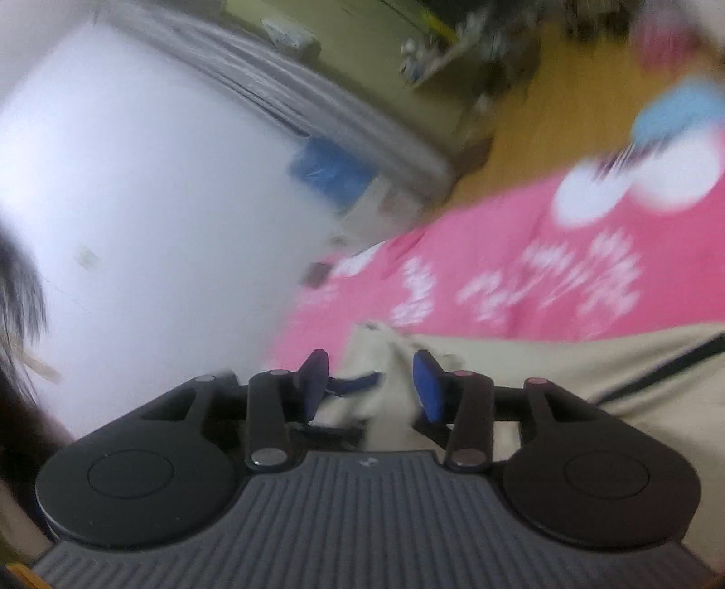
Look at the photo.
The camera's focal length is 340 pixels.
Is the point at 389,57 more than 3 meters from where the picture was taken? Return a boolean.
false

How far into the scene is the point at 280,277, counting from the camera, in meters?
~1.70 meters

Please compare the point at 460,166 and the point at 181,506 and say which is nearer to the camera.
the point at 181,506

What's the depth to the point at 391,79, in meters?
~1.69 meters

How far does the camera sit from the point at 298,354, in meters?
~0.75 meters

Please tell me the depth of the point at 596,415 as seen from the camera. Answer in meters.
~0.06 meters

